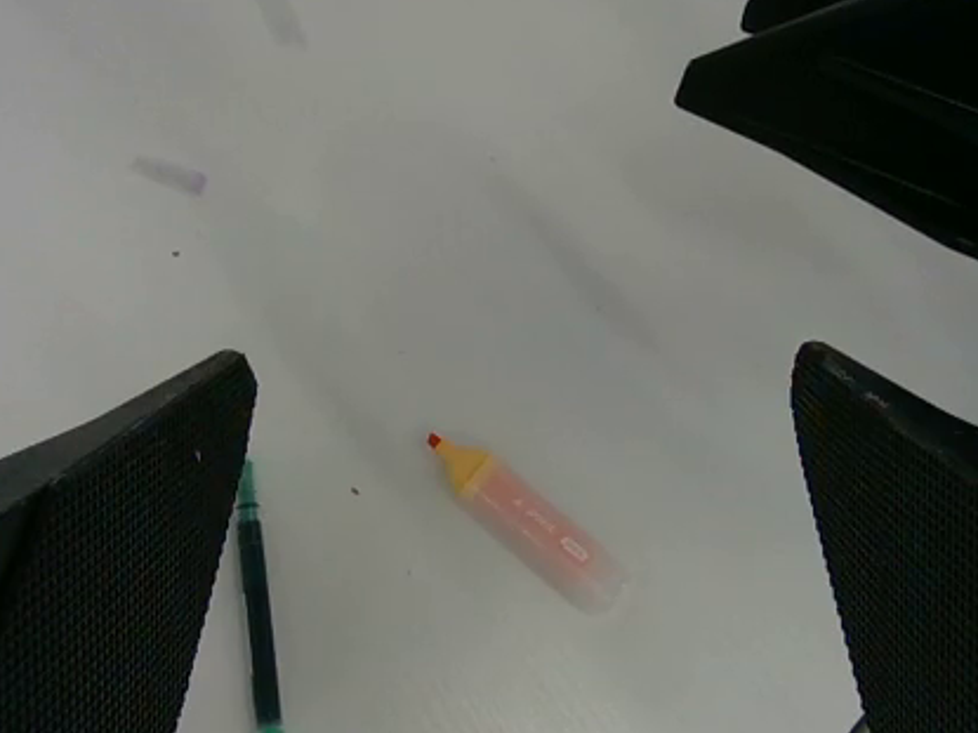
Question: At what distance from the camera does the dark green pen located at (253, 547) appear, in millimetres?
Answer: approximately 360 mm

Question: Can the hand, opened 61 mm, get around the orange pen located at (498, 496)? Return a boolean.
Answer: true

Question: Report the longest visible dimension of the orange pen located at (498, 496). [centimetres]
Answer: approximately 10.3 cm

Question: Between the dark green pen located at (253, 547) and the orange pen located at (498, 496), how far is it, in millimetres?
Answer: approximately 100 mm

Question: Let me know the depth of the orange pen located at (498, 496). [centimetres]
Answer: approximately 38.9 cm

